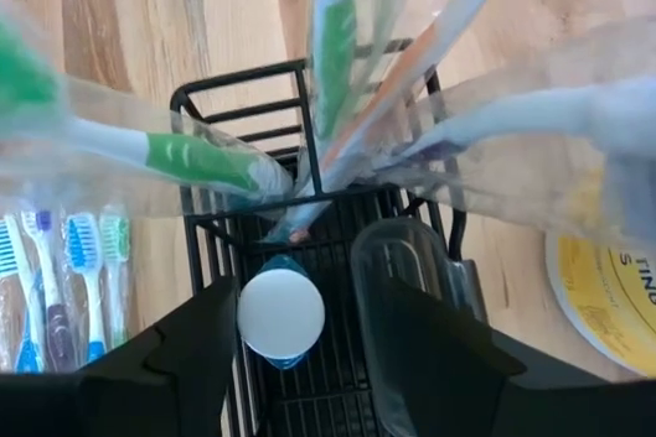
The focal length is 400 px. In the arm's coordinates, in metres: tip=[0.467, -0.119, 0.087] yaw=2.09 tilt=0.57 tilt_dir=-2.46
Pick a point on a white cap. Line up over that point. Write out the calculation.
White cap: at (280, 312)
Spot straight below the gripper: (309, 292)
Offset right in the picture ~ -0.006 m
Offset up in the picture ~ -0.005 m
Picture right, in the arm's axes = (cos(yaw), sin(yaw)) = (cos(2.09), sin(2.09)) = (-0.496, 0.868)
Picture up, in the arm's axes = (-sin(yaw), cos(yaw)) = (-0.868, -0.496)
Move = offset right * picture right + offset up * picture up = -0.006 * (-0.496, 0.868) + (-0.005) * (-0.868, -0.496) = (0.007, -0.003) m
Goal = tip + move = (0.467, -0.119) + (0.007, -0.003) = (0.474, -0.122) m
Distance to move = sqrt(0.007**2 + (-0.003)**2) = 0.008 m
Lined up to begin with (within 0.02 m)? 0.008 < 0.02, so yes
